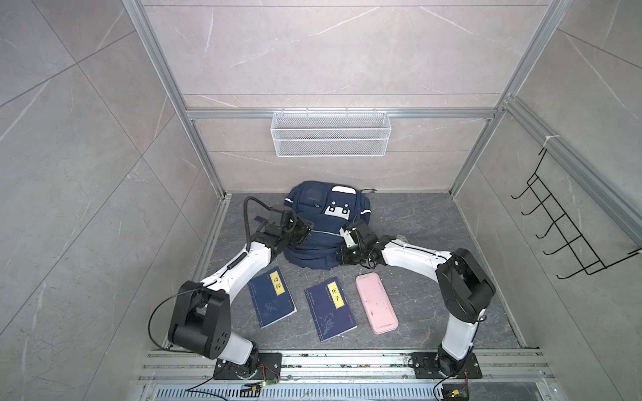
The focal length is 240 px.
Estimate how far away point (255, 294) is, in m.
0.89
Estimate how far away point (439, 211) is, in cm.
116.5
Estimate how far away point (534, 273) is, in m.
0.76
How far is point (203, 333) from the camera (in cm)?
43.2
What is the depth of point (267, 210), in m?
1.16
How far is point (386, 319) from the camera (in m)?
0.82
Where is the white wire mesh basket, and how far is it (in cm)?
(295, 134), 91.5 cm
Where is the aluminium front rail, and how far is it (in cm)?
(279, 373), 73.8 cm
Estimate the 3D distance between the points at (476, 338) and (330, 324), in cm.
48.7
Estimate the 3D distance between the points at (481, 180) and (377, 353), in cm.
83.6
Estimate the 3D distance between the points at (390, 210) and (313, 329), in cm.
63.8
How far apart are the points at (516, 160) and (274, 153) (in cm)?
88.9
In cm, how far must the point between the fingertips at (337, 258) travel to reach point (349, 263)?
10.6
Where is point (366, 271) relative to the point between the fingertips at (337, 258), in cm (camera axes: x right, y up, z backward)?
11.6, -5.8, -2.9
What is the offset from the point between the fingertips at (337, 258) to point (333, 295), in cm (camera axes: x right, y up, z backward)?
-1.7, -12.5, 5.1
